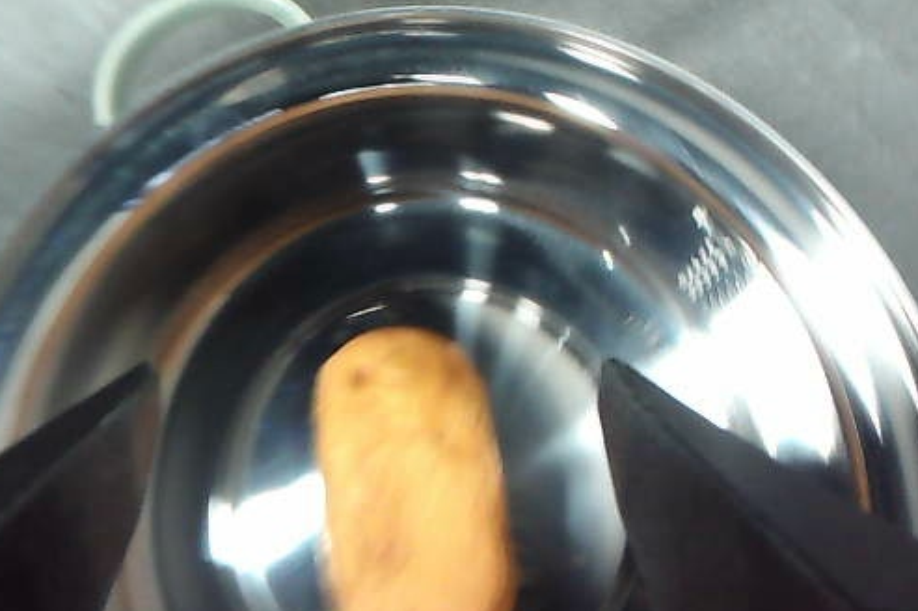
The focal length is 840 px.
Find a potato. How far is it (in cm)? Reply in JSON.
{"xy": [421, 554], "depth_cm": 20.9}
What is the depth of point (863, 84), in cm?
34.0
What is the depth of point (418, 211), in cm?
25.1
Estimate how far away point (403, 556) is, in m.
0.21
